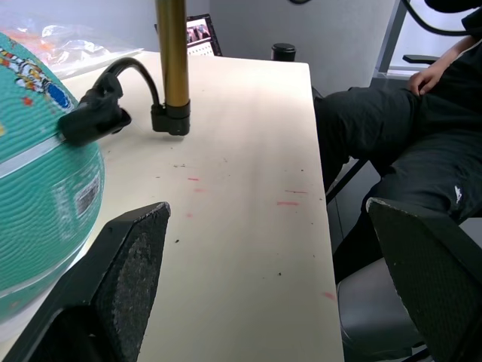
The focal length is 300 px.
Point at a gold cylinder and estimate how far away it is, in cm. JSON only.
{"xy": [171, 10], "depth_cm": 26.9}
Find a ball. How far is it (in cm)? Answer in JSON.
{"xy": [50, 177], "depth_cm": 12.9}
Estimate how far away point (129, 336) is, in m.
0.067
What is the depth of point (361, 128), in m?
0.846
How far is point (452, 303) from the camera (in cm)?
6.4
